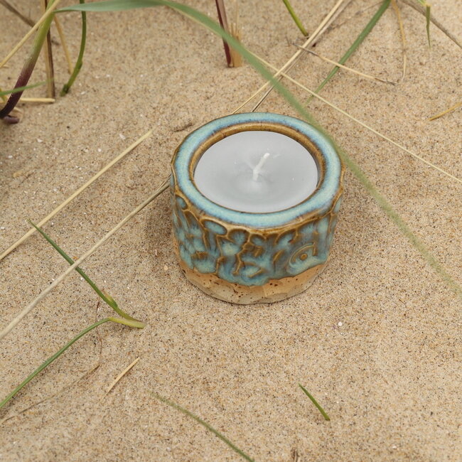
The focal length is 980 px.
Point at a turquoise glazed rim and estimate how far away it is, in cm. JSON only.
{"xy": [260, 219], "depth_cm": 29.3}
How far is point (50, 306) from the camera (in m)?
0.326
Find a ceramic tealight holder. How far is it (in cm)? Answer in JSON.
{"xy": [257, 232], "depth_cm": 29.2}
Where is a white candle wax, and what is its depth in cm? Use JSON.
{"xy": [256, 172], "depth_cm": 31.3}
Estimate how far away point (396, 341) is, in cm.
31.6
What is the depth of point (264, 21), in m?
0.399
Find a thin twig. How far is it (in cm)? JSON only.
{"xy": [348, 68], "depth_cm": 36.4}
